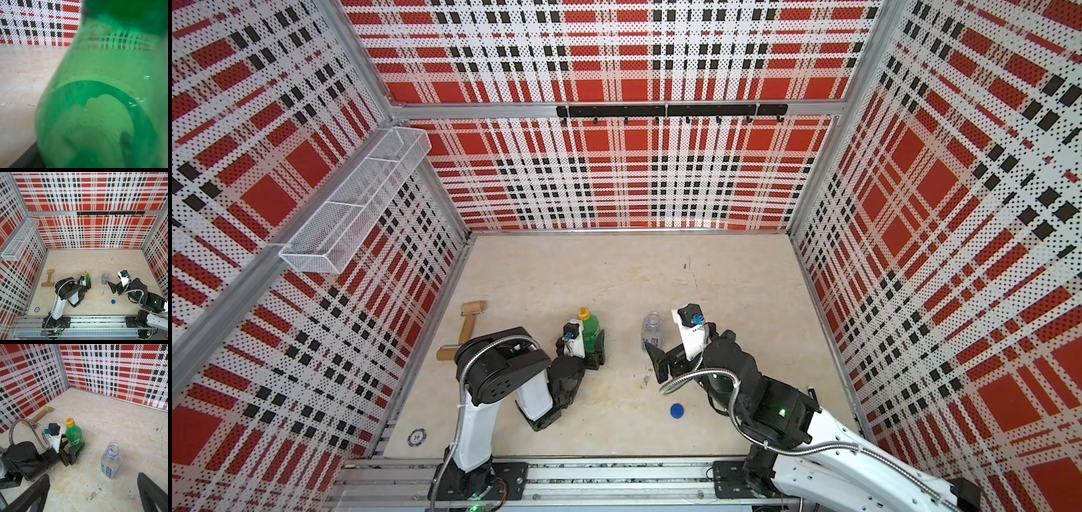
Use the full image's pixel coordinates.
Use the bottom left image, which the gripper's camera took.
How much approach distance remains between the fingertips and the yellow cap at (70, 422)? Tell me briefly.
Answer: Looks like 8.9 inches.
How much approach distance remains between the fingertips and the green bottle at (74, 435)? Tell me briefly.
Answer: Looks like 9.1 inches.
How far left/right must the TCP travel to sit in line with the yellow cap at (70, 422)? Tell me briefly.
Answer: 3.2 inches left, roughly.
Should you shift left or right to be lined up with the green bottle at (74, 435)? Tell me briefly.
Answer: Going by the photo, left.
